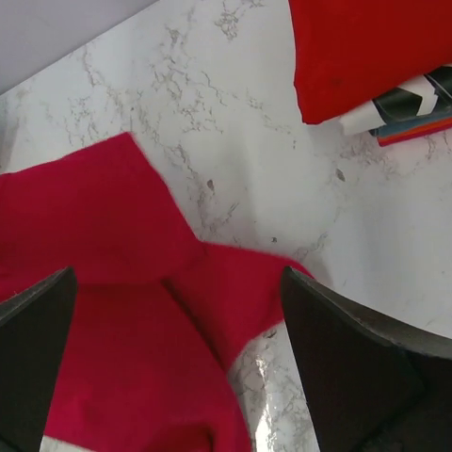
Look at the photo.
**Question:** Work out how far the gripper fingertips are from the cloth seen at (359, 47). Report lengths in centimetres.
**Answer:** 19.3

